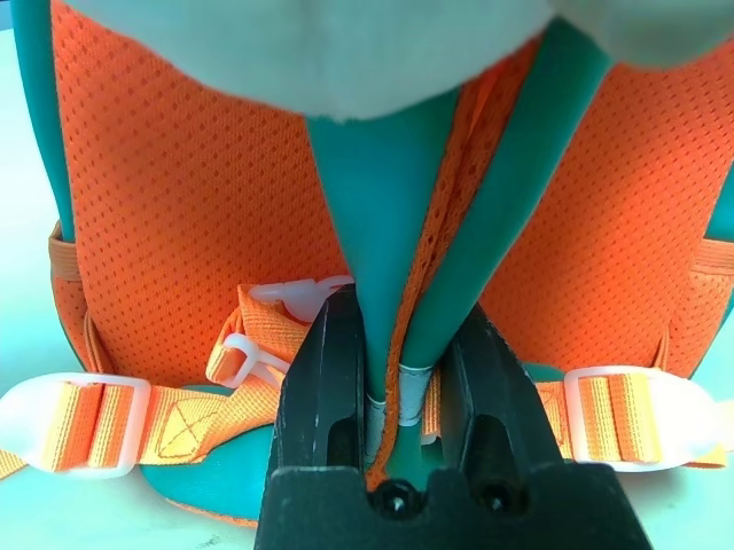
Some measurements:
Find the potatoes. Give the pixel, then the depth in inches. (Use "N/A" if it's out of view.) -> N/A
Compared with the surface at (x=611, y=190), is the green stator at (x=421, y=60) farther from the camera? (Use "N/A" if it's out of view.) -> N/A
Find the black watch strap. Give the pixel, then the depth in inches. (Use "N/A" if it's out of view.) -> N/A
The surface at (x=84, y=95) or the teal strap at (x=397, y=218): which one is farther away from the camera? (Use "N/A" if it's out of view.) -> The surface at (x=84, y=95) is deeper.
